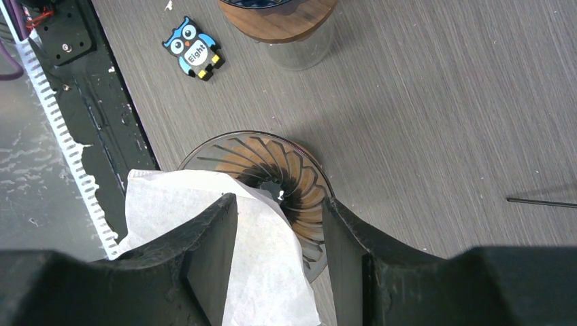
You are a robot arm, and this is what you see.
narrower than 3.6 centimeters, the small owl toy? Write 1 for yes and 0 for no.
0
